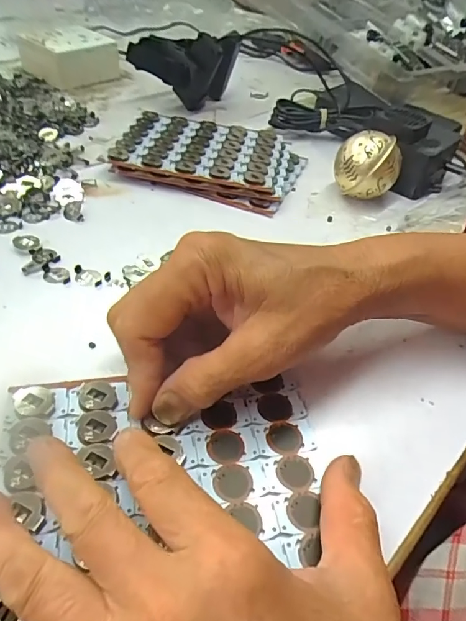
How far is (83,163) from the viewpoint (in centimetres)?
40.4

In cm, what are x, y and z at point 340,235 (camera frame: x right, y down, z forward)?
(8.8, -6.1, 36.6)

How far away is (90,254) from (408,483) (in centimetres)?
24.3

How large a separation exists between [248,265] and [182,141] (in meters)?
0.271

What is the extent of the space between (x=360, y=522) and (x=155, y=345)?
11.3cm

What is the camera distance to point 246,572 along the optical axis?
0.439ft

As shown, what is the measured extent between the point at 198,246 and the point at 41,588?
137 mm

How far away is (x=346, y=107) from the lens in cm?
47.9

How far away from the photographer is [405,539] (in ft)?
0.651

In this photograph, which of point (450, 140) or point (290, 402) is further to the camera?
point (450, 140)

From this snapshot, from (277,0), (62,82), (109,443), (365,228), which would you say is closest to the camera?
(109,443)

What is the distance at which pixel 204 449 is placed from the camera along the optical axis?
0.218 metres

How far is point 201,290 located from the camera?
0.199m

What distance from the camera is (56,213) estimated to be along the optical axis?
0.350 m

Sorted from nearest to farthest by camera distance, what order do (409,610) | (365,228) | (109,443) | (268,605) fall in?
(268,605) → (109,443) → (409,610) → (365,228)

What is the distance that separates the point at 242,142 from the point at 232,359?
297mm

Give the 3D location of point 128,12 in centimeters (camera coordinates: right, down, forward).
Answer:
(-17.5, -50.2, 75.8)

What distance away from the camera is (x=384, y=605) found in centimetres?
15.3

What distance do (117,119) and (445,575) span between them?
47.9 centimetres

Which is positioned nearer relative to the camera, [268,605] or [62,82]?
[268,605]

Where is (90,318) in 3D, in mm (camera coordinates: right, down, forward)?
(-91, 5, 289)

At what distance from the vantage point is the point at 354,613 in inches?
5.76

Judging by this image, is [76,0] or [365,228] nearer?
[365,228]
